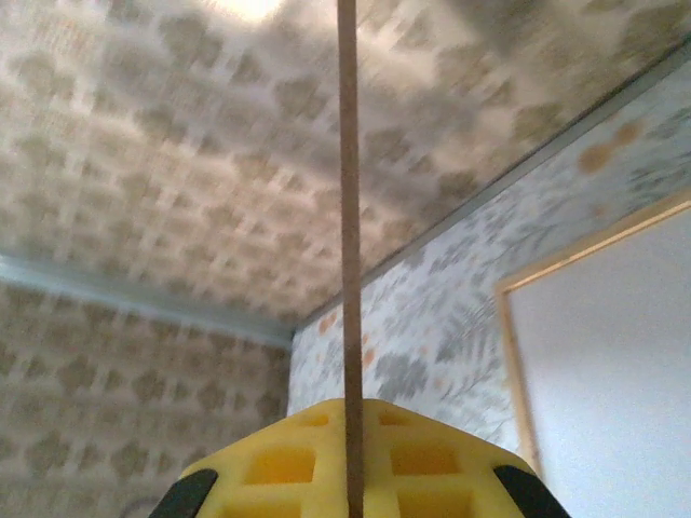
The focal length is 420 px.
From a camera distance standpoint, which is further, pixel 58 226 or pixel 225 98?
pixel 58 226

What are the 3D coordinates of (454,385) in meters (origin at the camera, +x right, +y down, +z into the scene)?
(0.139, 0.168, 0.556)

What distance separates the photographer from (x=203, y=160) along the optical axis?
1.994ft

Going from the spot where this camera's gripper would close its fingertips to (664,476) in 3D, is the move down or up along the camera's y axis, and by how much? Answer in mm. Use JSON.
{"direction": "down", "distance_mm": 141}

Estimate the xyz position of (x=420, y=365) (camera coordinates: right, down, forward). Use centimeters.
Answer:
(10.6, 15.7, 62.2)

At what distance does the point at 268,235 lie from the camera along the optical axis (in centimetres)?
76.0

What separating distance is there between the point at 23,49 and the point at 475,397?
2.176 feet

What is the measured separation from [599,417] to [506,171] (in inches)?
13.94

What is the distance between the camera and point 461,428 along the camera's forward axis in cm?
52.3

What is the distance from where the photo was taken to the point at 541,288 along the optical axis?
0.488 meters

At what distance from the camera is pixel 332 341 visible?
2.859 feet

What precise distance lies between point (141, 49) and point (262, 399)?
783mm

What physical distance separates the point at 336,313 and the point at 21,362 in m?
0.601

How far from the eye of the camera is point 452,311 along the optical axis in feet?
1.973

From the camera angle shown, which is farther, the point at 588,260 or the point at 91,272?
the point at 91,272

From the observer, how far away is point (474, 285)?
58.1 centimetres

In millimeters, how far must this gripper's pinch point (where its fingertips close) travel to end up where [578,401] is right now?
405

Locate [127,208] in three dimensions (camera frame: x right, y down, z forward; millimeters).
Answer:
(-370, -84, 702)

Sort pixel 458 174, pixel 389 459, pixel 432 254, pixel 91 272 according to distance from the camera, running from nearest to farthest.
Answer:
pixel 389 459
pixel 458 174
pixel 432 254
pixel 91 272

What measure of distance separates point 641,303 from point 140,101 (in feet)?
1.975

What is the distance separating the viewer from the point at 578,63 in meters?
0.471

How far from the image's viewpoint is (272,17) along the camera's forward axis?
0.437 m

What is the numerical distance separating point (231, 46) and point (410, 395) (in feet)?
1.686

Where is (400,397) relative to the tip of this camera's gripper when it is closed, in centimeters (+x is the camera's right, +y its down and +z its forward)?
(7.7, 17.7, 54.9)

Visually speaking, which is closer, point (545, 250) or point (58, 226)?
point (545, 250)

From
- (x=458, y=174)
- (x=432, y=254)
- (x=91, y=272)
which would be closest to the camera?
(x=458, y=174)

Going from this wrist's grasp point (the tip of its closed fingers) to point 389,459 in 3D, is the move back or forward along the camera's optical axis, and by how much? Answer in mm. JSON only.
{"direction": "back", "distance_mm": 27}
